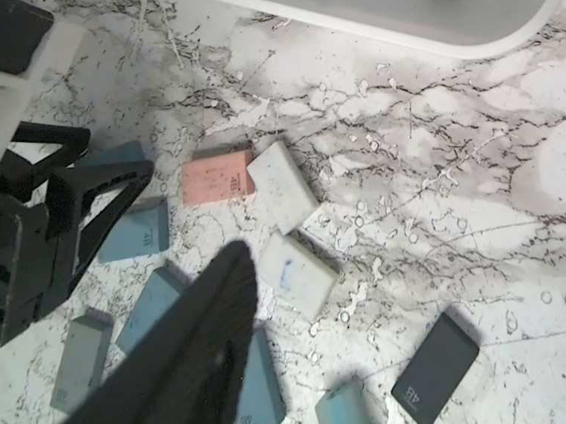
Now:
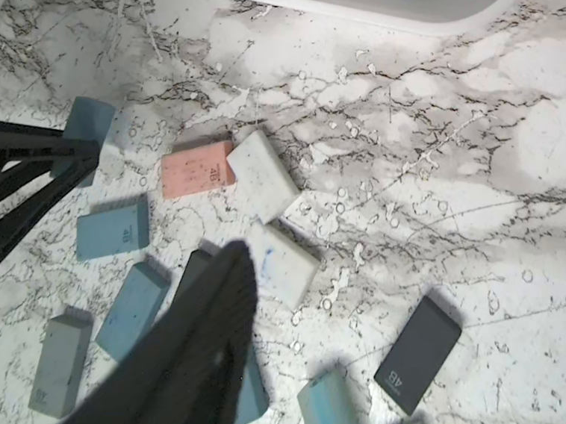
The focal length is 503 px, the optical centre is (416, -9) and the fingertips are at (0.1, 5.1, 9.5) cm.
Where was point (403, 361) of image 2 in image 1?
[419, 377]
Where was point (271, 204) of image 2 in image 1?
[290, 215]
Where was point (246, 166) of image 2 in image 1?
[266, 176]
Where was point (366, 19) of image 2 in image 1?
[388, 38]
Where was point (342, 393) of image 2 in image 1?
[359, 405]
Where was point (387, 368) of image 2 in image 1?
[404, 383]
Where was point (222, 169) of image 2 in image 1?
[242, 179]
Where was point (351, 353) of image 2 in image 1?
[368, 366]
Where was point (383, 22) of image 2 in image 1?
[405, 41]
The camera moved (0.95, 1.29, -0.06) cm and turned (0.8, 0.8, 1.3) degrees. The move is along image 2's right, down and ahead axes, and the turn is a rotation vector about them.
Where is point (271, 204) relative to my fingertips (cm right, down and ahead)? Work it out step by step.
Match in image 1: (290, 215)
Lens distortion: small
Without the rotation = (290, 215) rotated by (-0.8, -0.8, -1.3) degrees = (287, 227)
Shift in y = 227 - 204 = 23 px
Pixels from centre = 227 - (-9) = 236 px
Depth = (focal length · move down - pixels from centre · move ahead) / shift = (503 · 1.29 - 236 · (-0.06)) / 23 = (648.87 - (-14.16)) / 23 = 663.03 / 23 = 28.8 cm
Right of the camera ≈ -8.3 cm
Down from the camera ≈ 11.4 cm
From the fingertips = (right, down, depth) - fingertips = (-8.3, 11.4, 28.8) - (0.1, 5.1, 9.5) = (-8.4, 6.3, 19.3) cm
Between the fingers? no
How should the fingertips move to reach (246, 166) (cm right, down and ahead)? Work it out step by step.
Match in image 1: (266, 176)
Lens distortion: small
Without the rotation = (266, 176) rotated by (-0.8, -0.8, -1.3) degrees = (262, 188)
Shift in y = 188 - 166 = 22 px
Pixels from centre = 188 - (-9) = 197 px
Depth = (focal length · move down - pixels from centre · move ahead) / shift = (503 · 1.29 - 197 · (-0.06)) / 22 = (648.87 - (-11.82)) / 22 = 660.69 / 22 = 30.0 cm
Right of the camera ≈ -10.1 cm
Down from the camera ≈ 9.7 cm
From the fingertips = (right, down, depth) - fingertips = (-10.1, 9.7, 30.0) - (0.1, 5.1, 9.5) = (-10.2, 4.6, 20.5) cm
Between the fingers? no
